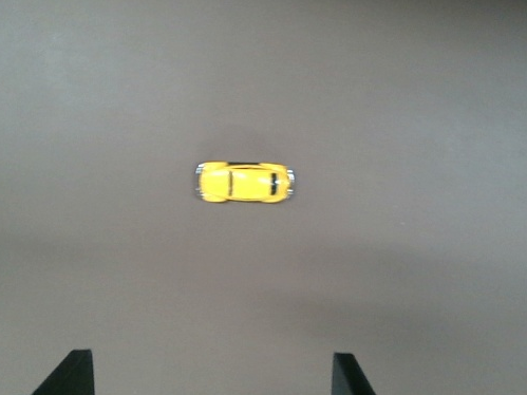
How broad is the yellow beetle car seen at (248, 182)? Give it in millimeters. I'd put it at 44 millimeters.
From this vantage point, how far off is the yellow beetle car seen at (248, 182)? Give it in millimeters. It's 465 millimeters away.
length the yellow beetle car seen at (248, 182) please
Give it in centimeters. close to 11.4 centimeters
